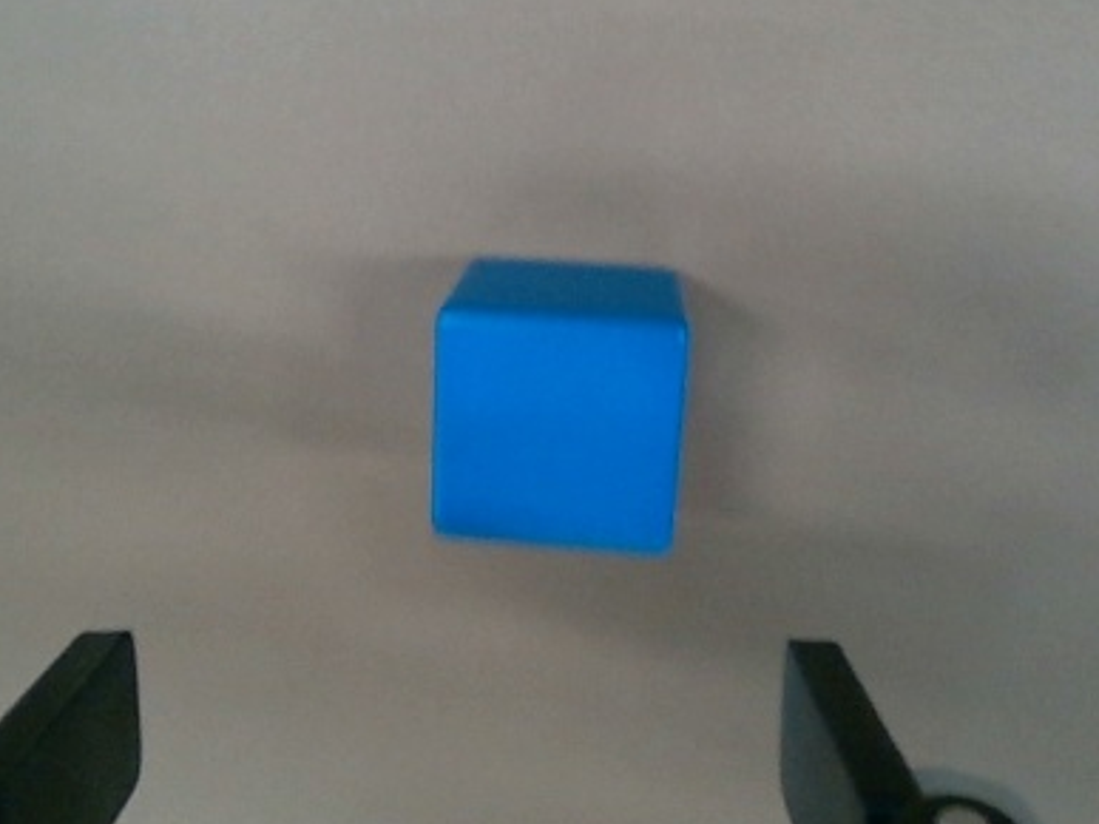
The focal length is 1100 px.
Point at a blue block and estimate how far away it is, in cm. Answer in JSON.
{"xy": [558, 353], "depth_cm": 21.7}
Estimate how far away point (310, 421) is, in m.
0.28
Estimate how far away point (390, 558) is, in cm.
28.3
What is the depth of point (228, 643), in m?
0.29
